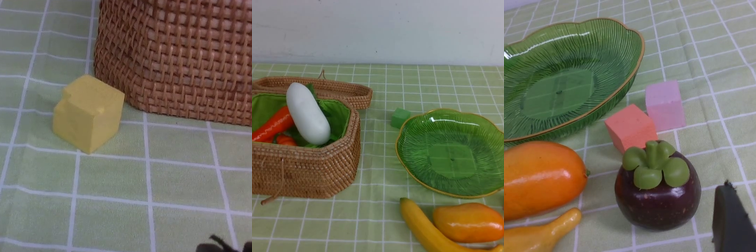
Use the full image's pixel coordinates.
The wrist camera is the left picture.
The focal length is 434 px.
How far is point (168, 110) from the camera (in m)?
0.331
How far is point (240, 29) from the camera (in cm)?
28.3
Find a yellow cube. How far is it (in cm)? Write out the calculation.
Location: (89, 113)
Endpoints: (72, 144), (104, 83)
Apparent span = √((104 − 72)² + (144 − 83)²) = 69 px
Real span ≈ 4.8 cm
Distance = focal length × real span / apparent span = 434 × 4.8 / 69 = 30.2 cm
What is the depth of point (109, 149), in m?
0.307
